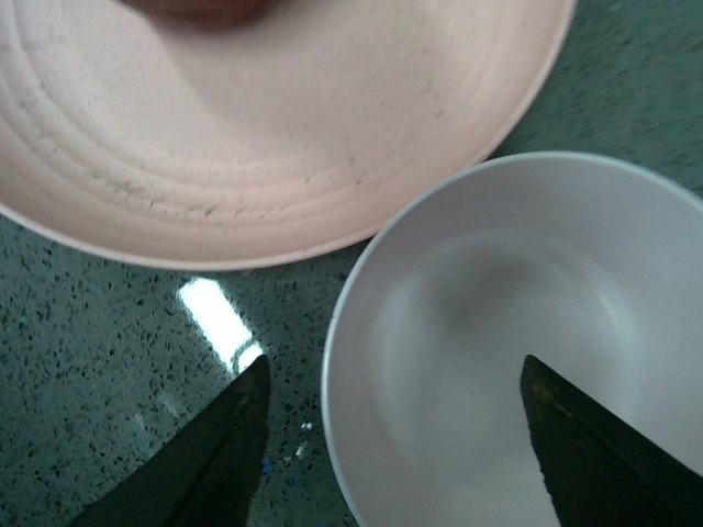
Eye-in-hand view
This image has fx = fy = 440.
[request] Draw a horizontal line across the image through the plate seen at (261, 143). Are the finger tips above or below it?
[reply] Below
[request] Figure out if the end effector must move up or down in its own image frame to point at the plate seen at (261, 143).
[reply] Up
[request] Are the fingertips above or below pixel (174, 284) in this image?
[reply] Below
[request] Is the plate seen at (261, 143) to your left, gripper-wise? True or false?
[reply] True
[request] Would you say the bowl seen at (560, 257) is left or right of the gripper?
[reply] Right
